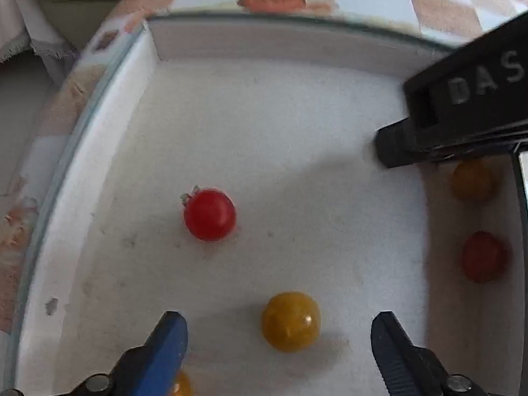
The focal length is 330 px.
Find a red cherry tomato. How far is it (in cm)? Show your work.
Location: (210, 214)
Edge pixels: (183, 214), (236, 214)
Size in the image = 236 - 183 = 53 px
Real size ≈ 2.2 cm
Depth = focal length * real size / size in the image = 330 * 2.2 / 53 = 13.7 cm
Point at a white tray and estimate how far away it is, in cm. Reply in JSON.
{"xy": [275, 40], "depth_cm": 17.1}
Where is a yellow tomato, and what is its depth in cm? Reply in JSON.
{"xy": [472, 180], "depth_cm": 14.0}
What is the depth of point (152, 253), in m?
0.145
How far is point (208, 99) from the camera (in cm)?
17.5
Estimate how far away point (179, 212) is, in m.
0.151
